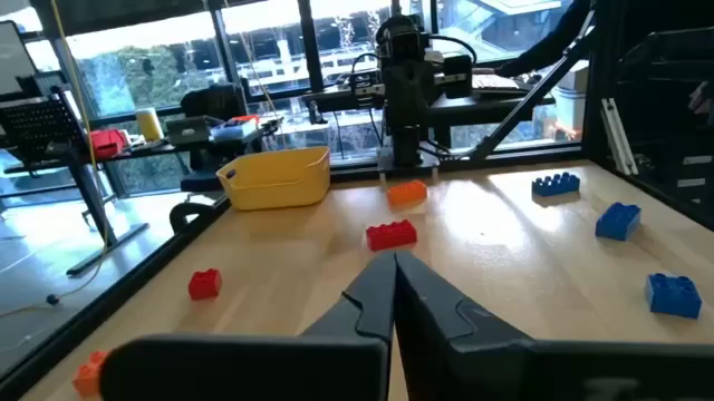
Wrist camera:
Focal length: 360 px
the small red block at (391, 235) fingertip range (cm): 38.7
